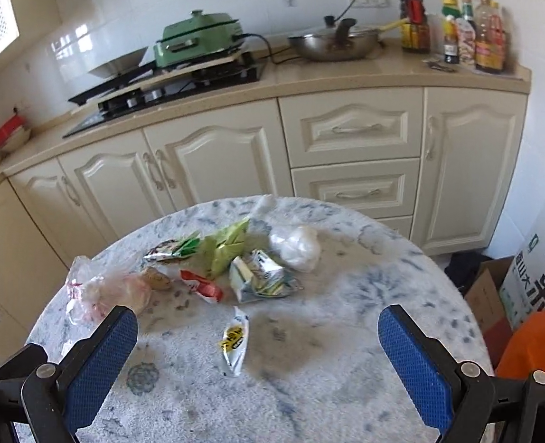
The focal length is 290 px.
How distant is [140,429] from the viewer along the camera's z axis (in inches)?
7.94

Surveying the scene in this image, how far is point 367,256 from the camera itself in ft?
1.068

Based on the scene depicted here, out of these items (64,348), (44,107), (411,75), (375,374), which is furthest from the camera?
(44,107)

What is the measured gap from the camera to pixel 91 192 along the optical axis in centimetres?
93.1

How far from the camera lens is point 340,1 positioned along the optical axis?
0.942 meters

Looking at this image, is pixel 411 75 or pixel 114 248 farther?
pixel 411 75

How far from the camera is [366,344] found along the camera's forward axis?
0.799 ft

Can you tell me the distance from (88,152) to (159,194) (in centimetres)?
29.4

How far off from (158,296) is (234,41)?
0.785m

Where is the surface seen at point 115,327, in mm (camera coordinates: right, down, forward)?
(-55, 37, 88)

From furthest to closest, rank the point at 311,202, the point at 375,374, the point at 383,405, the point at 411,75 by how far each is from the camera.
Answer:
1. the point at 411,75
2. the point at 311,202
3. the point at 375,374
4. the point at 383,405

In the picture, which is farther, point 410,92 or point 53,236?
point 53,236

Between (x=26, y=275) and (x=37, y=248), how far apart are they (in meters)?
0.144

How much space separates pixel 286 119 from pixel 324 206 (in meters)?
0.423

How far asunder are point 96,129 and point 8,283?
2.595 ft

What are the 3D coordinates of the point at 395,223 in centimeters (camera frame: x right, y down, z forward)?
(43.0, 0.8, 96.2)

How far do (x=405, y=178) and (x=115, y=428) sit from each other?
916 millimetres

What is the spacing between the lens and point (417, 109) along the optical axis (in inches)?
27.38

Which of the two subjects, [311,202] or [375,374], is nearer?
[375,374]

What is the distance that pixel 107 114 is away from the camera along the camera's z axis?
89.4 centimetres

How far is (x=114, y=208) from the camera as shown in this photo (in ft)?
3.195

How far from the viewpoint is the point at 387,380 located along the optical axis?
0.697ft

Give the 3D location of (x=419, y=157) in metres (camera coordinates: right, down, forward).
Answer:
(0.443, -0.191, 0.790)
